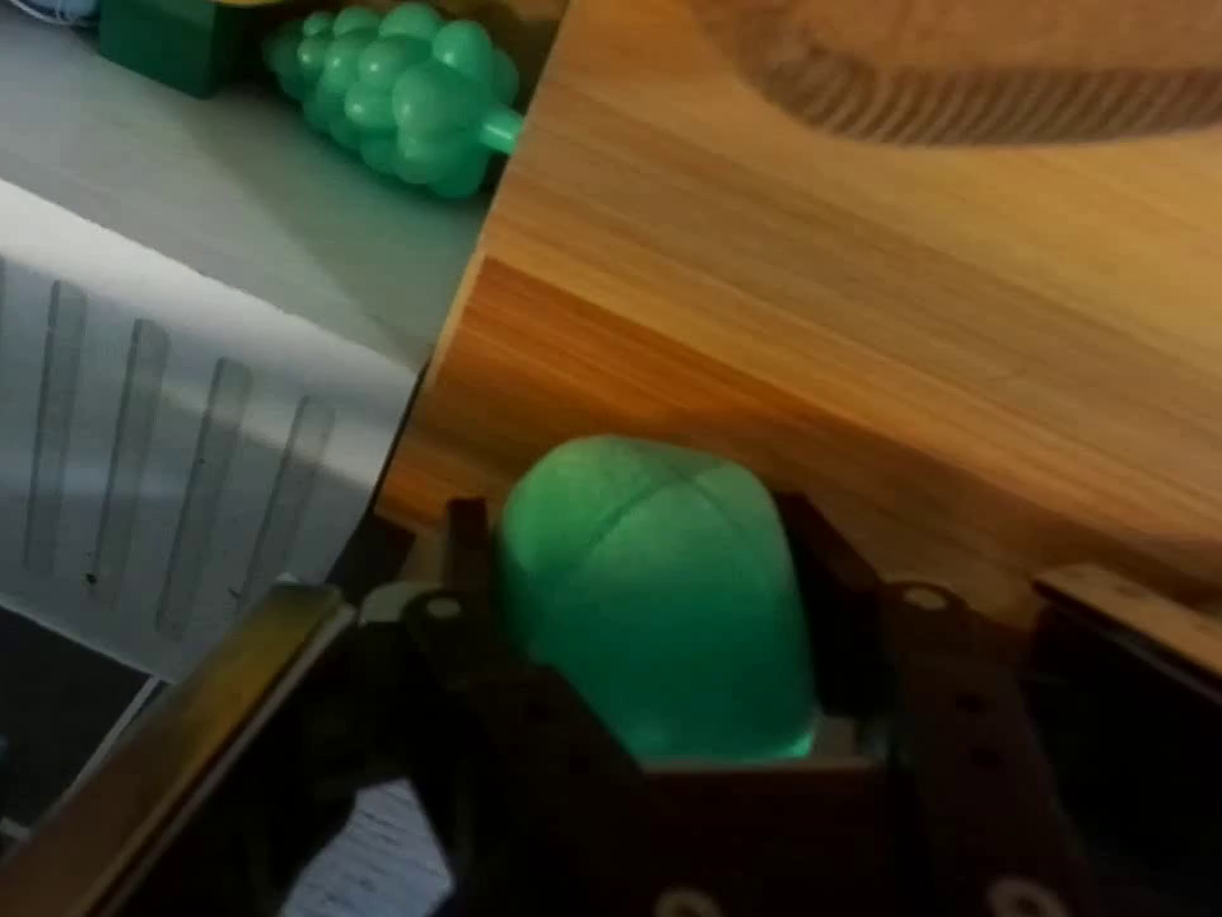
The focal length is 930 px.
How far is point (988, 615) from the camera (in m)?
0.167
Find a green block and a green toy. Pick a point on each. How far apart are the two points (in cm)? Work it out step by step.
Green block: at (173, 40), depth ~ 23.2 cm
Green toy: at (400, 78), depth ~ 21.4 cm
Offset across the image ~ 6.0 cm
Depth offset = 23.2 - 21.4 = 1.8 cm
Distance = sqrt(offset across the image**2 + depth offset**2) = sqrt(6.0**2 + 1.8**2) = 6.3 cm
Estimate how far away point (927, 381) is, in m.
0.149
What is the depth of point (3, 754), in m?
0.186
